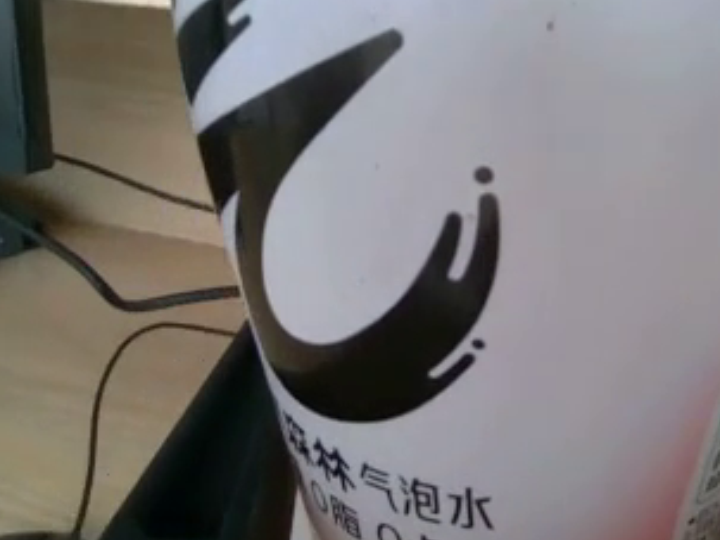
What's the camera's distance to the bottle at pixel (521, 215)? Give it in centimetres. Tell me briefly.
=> That's 6.1 cm.
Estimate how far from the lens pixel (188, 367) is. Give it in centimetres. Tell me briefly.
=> 37.5 cm from the camera.
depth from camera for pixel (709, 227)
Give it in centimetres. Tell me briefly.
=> The camera is 6.1 cm from pixel (709, 227).
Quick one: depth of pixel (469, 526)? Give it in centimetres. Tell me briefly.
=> Around 7.6 cm.
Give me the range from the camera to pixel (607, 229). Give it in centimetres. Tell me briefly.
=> The depth is 6.1 cm.
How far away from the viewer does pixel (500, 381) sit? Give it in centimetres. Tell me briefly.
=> About 6.7 cm from the camera.
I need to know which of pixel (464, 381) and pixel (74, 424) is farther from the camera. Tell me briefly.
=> Farther: pixel (74, 424)
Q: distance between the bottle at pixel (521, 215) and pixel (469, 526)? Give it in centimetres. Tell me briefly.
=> Around 3.3 cm.
